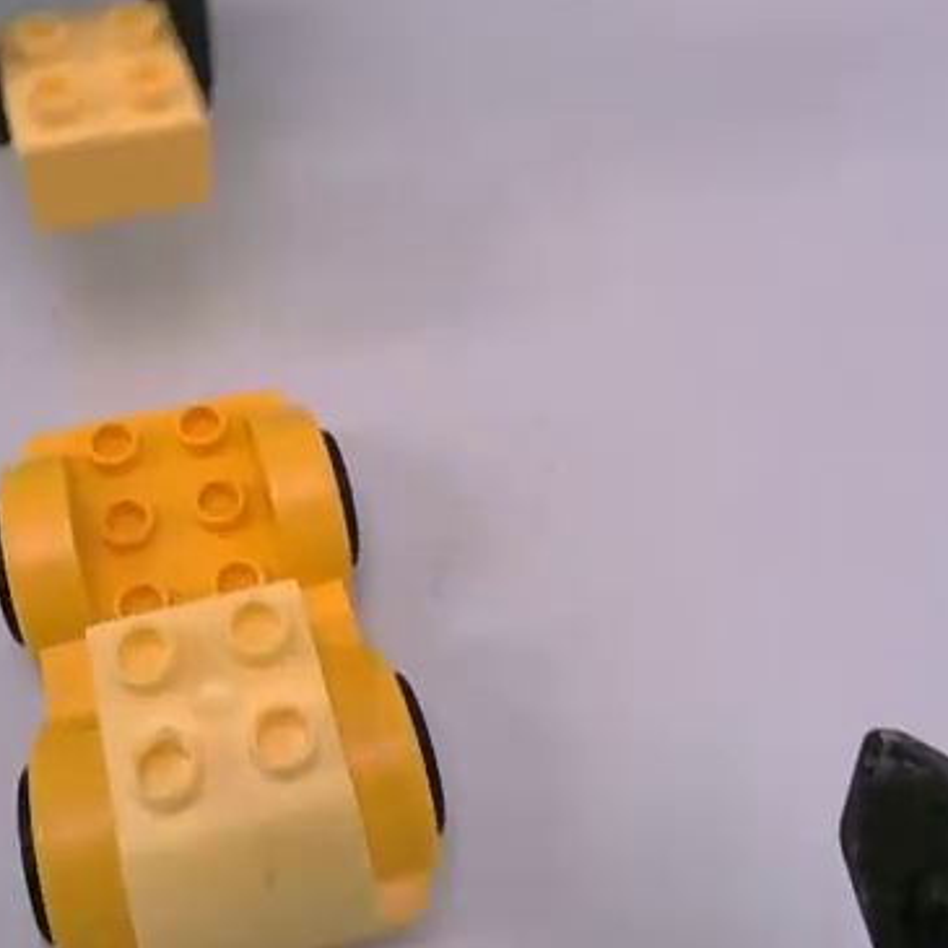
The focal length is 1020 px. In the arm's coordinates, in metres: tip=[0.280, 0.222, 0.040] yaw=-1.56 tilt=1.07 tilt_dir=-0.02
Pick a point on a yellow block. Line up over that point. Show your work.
Yellow block: pixel (242, 837)
Where the gripper would land: (335, 901)
Offset right in the image ≈ -0.012 m
Offset up in the image ≈ 0.007 m
Image right, in the arm's axes = (cos(yaw), sin(yaw)) = (cos(-1.56), sin(-1.56)) = (0.011, -1.000)
Image up, in the arm's axes = (-sin(yaw), cos(yaw)) = (1.000, 0.011)
Move = offset right × image right + offset up × image up = -0.012 × (0.011, -1.000) + 0.007 × (1.000, 0.011) = (0.007, 0.012) m
Target = tip + move = (0.280, 0.222) + (0.007, 0.012) = (0.287, 0.234) m
Length of the move = √(0.007² + 0.012²) = 0.014 m
Lined up already (within 0.02 m)? 0.014 < 0.02, so yes
